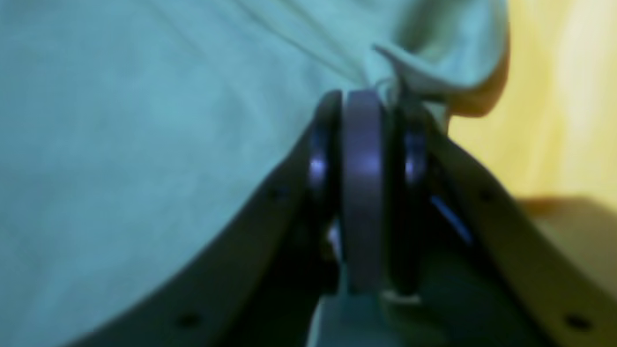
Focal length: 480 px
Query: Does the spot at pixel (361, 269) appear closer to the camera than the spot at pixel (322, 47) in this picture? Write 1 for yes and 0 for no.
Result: 1
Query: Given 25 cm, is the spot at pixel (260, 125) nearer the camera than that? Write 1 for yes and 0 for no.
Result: 1
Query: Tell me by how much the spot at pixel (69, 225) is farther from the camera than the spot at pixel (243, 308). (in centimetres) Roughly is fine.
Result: 7
